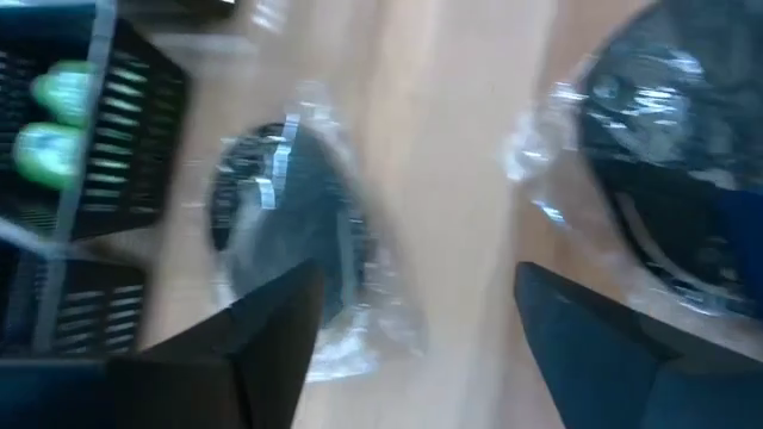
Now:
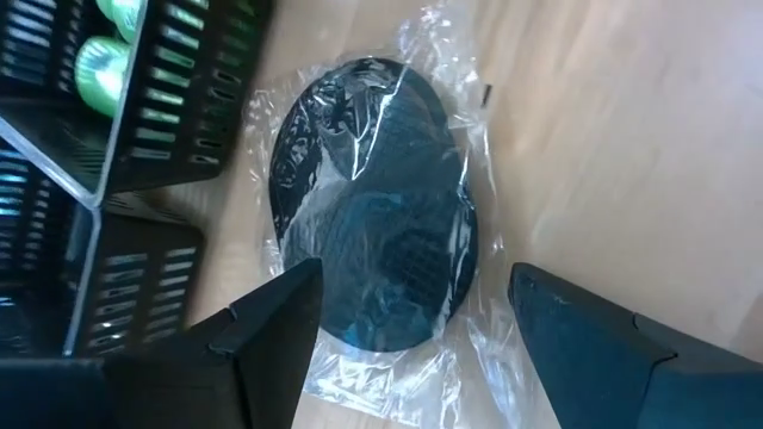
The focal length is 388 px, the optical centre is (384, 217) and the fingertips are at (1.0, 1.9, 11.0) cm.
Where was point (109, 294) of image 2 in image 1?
[70, 326]
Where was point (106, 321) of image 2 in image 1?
[68, 350]
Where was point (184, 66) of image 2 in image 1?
[124, 140]
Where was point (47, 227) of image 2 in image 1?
out of view
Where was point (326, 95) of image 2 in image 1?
[239, 156]
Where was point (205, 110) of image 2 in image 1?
[143, 171]
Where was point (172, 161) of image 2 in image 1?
[118, 212]
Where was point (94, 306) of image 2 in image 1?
[55, 338]
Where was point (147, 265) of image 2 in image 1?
[101, 301]
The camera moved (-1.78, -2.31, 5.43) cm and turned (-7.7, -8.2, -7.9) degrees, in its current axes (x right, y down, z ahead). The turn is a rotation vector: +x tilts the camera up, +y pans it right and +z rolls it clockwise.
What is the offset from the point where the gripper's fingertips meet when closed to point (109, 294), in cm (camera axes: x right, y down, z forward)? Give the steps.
In image 1: (70, 326)
Lens distortion: small
Corrected for the turn = (70, 326) rotated by (7.7, 8.2, 7.9) degrees = (151, 229)
Disparity in y = 229 - 294 = -65 px
Pixels from centre = 229 - 217 = 12 px
Depth = (focal length * move down - pixels from centre * move ahead) / disparity = (388 * (-2.31) - 12 * 5.43) / (-65) = (-896.28 - 65.16) / (-65) = -961.44 / (-65) = 14.8 cm
Right of the camera = (x - centre x) * depth / focal length = (109 - 384) * 14.8 / 388 = -10.5 cm
Down from the camera = (y - centre y) * depth / focal length = (294 - 217) * 14.8 / 388 = 2.9 cm
Offset = (right, down, depth) - fingertips = (-10.5, 2.9, 14.8) - (1.0, 1.9, 11.0) = (-11.5, 1.0, 3.8) cm
Between the fingers? no
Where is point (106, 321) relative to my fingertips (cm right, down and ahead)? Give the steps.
In image 1: (68, 350)
Lens distortion: small
Corrected for the turn = (68, 350) rotated by (7.7, 8.2, 7.9) degrees = (148, 249)
Disparity in y = 249 - 321 = -72 px
Pixels from centre = 249 - 217 = 32 px
Depth = (focal length * move down - pixels from centre * move ahead) / disparity = (388 * (-2.31) - 32 * 5.43) / (-72) = (-896.28 - 173.76) / (-72) = -1070.04 / (-72) = 14.9 cm
Right of the camera = (x - centre x) * depth / focal length = (106 - 384) * 14.9 / 388 = -10.7 cm
Down from the camera = (y - centre y) * depth / focal length = (321 - 217) * 14.9 / 388 = 4.0 cm
Offset = (right, down, depth) - fingertips = (-10.7, 4.0, 14.9) - (1.0, 1.9, 11.0) = (-11.7, 2.1, 3.9) cm
Between the fingers? no
